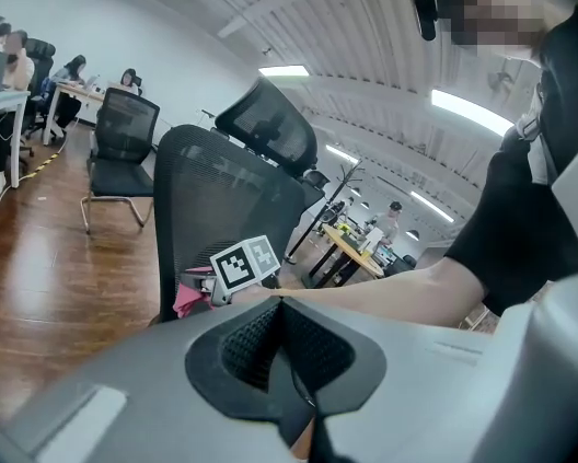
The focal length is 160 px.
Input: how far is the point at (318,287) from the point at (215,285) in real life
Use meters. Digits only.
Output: 2.06
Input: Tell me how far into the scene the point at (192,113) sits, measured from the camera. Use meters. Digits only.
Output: 2.43
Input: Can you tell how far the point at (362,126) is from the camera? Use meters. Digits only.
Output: 3.15
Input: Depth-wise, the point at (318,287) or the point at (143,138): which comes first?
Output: point at (143,138)
